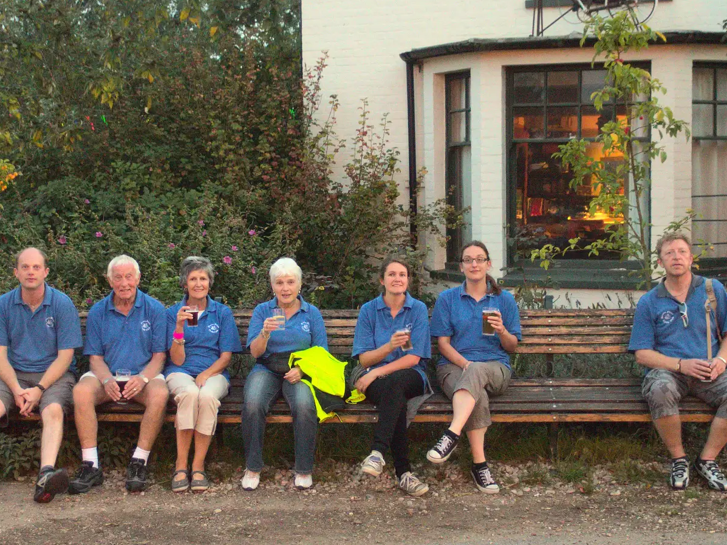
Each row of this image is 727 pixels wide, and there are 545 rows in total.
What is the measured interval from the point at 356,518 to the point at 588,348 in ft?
6.68

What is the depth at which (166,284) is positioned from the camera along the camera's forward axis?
747 cm

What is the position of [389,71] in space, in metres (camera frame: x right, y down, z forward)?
(0.27, -2.11, 10.69)

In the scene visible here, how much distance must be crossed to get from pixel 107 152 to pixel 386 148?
295 centimetres

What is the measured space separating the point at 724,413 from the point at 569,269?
4176mm

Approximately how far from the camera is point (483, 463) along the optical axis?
575 cm

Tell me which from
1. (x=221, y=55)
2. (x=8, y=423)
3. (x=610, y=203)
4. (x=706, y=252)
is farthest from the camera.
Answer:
(x=221, y=55)

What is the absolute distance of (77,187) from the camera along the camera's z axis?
989 centimetres

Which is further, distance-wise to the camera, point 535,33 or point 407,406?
point 535,33

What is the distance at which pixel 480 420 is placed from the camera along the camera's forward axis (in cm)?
579

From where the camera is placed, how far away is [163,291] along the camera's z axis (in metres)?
7.43

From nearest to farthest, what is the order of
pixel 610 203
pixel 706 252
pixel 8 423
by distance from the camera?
pixel 8 423, pixel 610 203, pixel 706 252

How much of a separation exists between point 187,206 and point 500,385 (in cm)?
455

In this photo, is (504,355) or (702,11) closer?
(504,355)

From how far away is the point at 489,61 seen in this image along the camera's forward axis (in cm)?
977

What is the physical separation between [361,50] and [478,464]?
19.9ft

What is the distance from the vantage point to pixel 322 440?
6.31 meters

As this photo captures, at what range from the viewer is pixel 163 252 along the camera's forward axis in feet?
26.3

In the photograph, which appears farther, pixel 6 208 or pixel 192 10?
pixel 6 208

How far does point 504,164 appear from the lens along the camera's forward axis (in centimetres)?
983

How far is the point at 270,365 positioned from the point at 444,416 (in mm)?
1077

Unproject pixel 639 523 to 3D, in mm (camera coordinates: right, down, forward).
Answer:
(1395, 1271, 5128)

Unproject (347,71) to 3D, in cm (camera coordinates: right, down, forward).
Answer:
(-17, -213, 1077)
